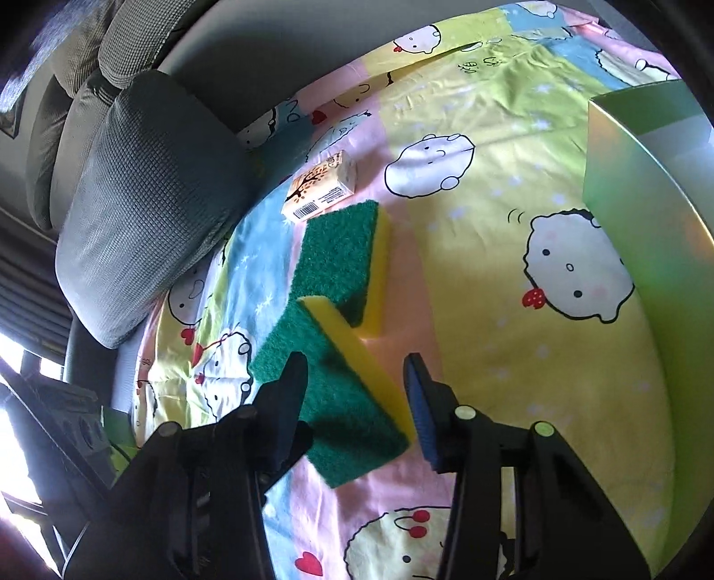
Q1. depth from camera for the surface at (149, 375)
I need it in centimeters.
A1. 33.3 cm.

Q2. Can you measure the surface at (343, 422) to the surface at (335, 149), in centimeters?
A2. 26.1 cm.

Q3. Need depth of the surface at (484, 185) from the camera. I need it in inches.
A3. 6.1 in.

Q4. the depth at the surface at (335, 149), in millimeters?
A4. 265 mm.

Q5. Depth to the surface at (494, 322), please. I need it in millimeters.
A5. 124 mm.

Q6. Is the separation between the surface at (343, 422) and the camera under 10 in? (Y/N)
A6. Y.

